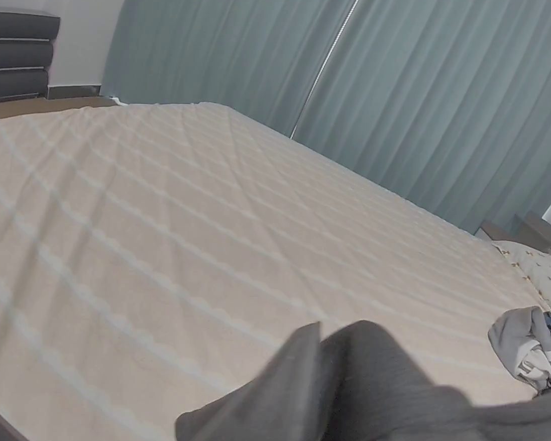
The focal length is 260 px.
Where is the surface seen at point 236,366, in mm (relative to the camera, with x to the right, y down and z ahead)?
(-46, 155, 266)

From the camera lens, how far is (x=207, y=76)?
1520 millimetres

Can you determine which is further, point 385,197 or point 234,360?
point 385,197

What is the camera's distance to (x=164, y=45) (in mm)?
1528

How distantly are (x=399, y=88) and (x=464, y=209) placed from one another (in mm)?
845

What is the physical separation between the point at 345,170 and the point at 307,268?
76.2cm

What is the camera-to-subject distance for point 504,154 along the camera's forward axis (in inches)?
43.34

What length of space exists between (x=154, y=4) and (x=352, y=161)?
174.5cm

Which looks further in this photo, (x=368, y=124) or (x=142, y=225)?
(x=368, y=124)

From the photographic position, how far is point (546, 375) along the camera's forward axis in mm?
288

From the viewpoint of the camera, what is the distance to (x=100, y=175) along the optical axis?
0.436 m

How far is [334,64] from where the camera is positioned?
1.244 metres

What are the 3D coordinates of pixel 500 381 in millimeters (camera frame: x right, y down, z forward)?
(381, 311, 318)

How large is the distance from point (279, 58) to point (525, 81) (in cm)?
143.4

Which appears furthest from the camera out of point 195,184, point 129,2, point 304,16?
point 129,2

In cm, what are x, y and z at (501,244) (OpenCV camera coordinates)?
(110.1, 15.0, 98.4)

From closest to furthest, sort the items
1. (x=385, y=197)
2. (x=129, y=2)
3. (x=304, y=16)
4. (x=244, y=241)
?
(x=244, y=241) < (x=385, y=197) < (x=304, y=16) < (x=129, y=2)

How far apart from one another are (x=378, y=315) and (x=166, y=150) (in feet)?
1.880

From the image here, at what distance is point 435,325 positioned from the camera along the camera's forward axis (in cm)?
41.6

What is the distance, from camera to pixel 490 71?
0.946 metres

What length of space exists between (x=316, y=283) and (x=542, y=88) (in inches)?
66.54

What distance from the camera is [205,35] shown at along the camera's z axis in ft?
4.634

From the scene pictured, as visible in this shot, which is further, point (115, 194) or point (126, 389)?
point (115, 194)
